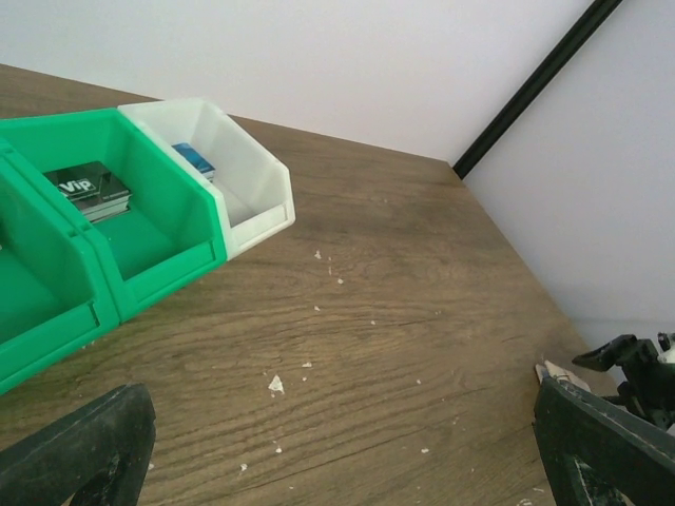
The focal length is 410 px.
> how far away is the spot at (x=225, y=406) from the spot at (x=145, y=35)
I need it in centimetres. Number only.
46.1
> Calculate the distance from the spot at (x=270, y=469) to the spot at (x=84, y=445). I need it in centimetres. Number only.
29.5
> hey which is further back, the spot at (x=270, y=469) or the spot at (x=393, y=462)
spot at (x=393, y=462)
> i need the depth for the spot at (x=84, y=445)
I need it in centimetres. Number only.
7.1
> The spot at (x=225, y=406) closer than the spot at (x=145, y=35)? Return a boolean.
True
